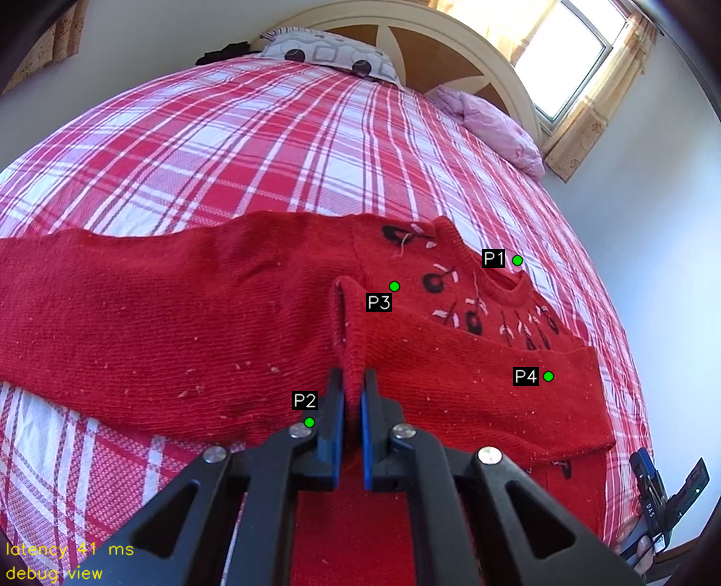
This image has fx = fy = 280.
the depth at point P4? 23 centimeters
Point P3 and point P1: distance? 27 centimeters
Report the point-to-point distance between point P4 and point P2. 26 centimeters
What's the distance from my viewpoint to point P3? 20 centimeters
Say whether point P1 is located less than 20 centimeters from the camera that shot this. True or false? false
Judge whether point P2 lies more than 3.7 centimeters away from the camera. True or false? true
